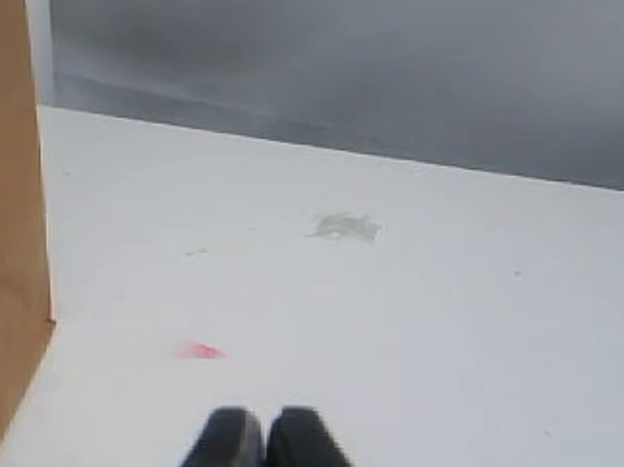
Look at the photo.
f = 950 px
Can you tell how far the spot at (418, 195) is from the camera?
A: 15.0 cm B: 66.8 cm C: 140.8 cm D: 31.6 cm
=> B: 66.8 cm
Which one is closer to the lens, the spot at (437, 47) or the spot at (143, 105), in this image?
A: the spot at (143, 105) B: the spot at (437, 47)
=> B: the spot at (437, 47)
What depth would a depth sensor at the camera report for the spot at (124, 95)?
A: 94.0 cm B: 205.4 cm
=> A: 94.0 cm
